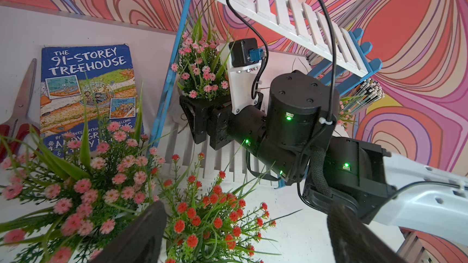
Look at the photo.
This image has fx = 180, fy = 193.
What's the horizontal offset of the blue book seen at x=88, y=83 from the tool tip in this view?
Left by 27.4 cm
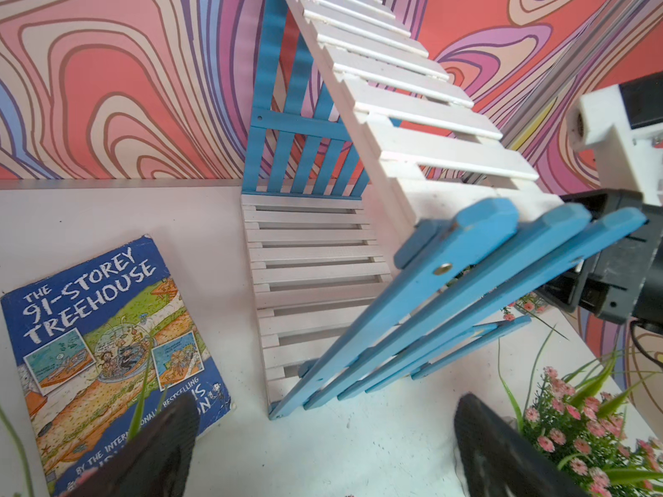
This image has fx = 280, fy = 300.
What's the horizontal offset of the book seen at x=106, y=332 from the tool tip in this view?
Left by 19.9 cm
